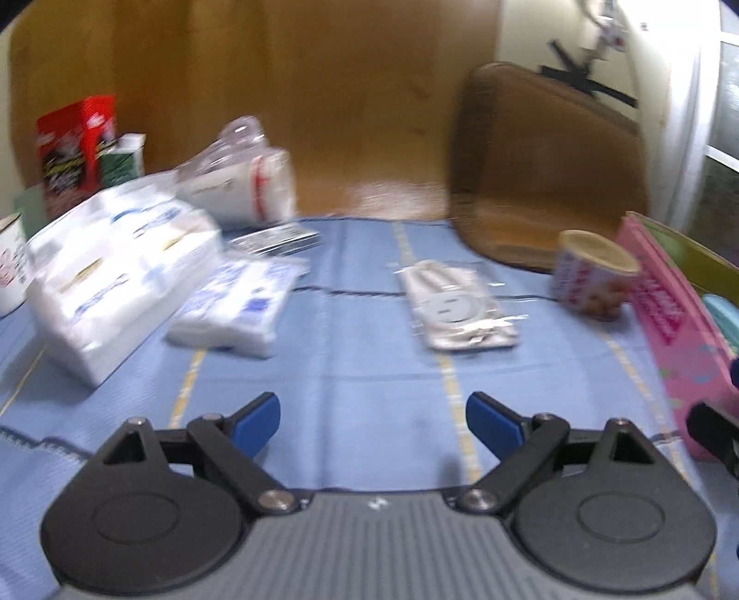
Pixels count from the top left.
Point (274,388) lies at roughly 0.18 m from the camera.
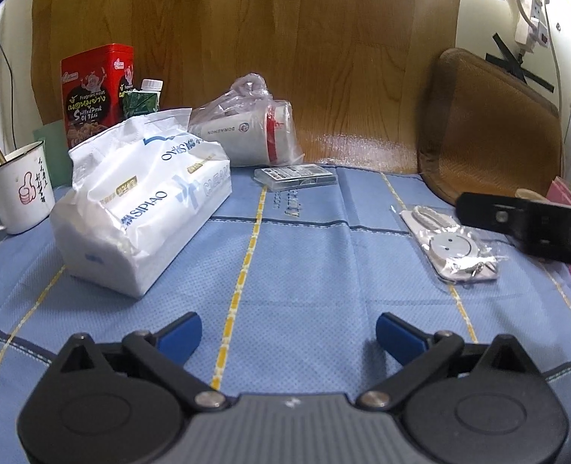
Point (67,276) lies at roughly 0.17 m from the camera.
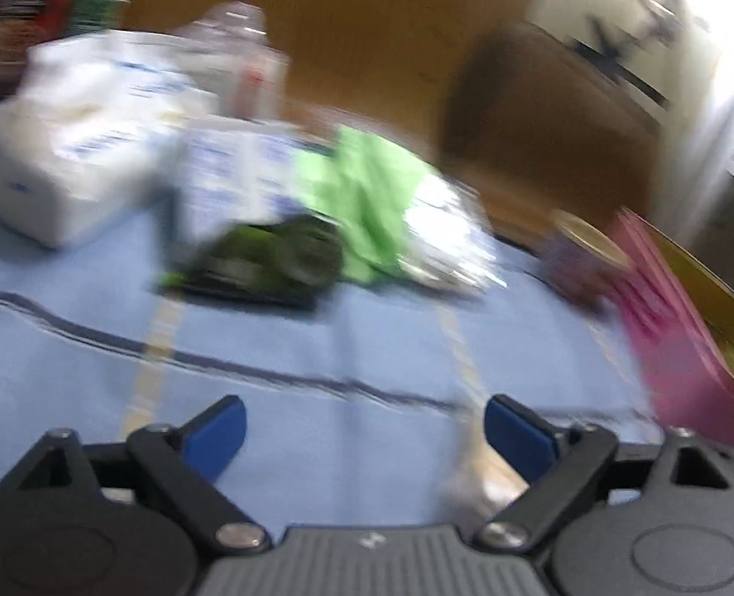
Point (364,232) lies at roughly 0.27 m from the camera.
